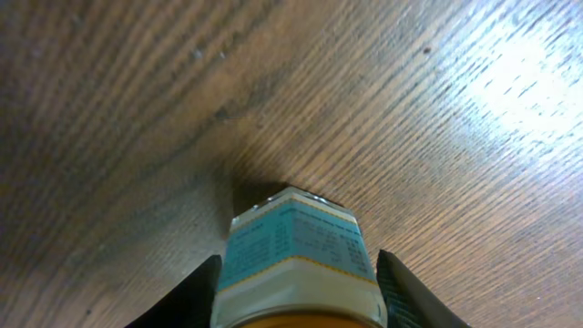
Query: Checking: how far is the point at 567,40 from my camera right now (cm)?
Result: 7.4 cm
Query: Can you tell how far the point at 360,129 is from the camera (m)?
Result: 0.084 m
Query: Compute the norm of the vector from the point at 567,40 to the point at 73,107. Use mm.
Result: 129 mm
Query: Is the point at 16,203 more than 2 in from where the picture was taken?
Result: yep
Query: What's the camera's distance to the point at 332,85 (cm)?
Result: 7.7 cm
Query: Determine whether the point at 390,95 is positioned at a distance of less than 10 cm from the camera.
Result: yep
